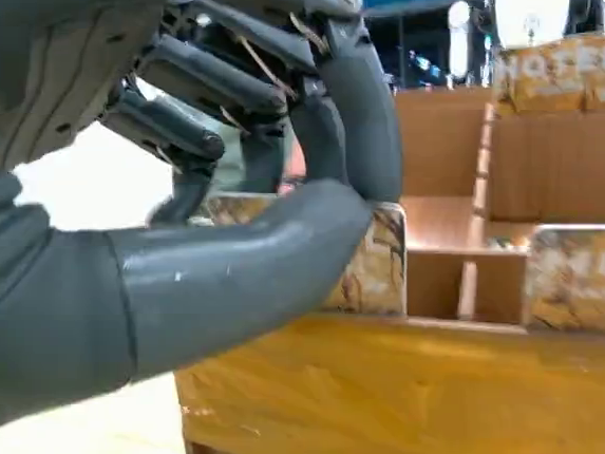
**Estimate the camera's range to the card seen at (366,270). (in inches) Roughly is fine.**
5 in

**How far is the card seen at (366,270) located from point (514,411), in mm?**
53 mm

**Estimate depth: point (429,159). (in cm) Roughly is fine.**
26 cm

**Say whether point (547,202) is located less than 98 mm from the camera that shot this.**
No

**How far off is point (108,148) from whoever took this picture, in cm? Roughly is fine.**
60 cm

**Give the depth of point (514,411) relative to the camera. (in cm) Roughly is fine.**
12 cm

